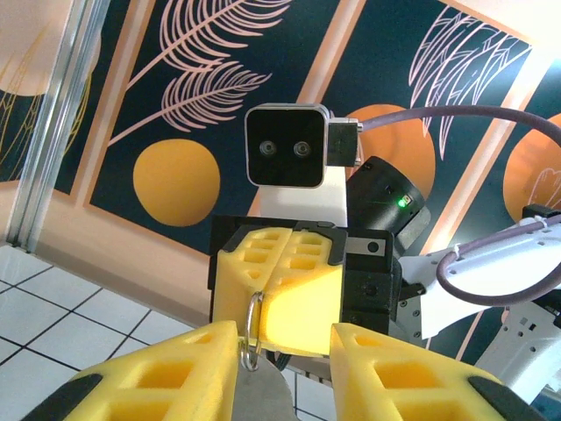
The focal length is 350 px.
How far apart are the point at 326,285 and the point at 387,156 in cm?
58.9

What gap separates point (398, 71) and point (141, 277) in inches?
25.78

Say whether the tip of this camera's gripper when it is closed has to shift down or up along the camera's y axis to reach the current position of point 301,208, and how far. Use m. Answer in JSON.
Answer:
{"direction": "up", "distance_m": 0.037}

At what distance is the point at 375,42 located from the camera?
2.046 feet

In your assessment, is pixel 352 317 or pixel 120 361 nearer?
pixel 120 361

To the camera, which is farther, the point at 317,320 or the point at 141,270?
the point at 141,270

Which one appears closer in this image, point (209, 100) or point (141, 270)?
point (209, 100)

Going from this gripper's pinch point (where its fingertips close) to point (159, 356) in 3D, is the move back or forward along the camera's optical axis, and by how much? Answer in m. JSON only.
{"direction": "back", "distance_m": 0.022}

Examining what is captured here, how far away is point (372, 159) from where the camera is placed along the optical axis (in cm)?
26.9

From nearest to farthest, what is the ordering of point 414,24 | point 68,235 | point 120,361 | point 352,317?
point 120,361
point 352,317
point 414,24
point 68,235

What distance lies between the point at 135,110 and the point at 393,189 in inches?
22.79

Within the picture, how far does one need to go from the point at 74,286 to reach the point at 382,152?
62.0 cm

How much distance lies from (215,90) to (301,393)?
57.7 cm

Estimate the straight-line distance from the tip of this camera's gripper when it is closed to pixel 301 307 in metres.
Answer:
0.024

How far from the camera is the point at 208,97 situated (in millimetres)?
658

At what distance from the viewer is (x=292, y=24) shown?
0.624 m

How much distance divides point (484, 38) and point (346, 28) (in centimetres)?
24.7

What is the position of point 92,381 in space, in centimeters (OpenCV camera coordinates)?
(-3.4, 3.1, 6.2)

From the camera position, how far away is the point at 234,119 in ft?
2.179

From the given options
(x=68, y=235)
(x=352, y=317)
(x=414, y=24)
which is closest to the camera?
(x=352, y=317)

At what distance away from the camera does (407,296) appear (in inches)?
11.45

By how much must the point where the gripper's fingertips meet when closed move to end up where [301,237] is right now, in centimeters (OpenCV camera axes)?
(0.9, -2.3, 6.6)

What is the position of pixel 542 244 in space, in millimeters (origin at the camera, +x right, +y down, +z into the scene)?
(231, 28, 302)

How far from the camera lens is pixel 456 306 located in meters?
0.304

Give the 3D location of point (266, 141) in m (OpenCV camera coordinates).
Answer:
(-0.006, -0.037, 0.182)

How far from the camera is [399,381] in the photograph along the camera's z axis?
0.241ft

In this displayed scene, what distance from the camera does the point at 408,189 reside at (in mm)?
254
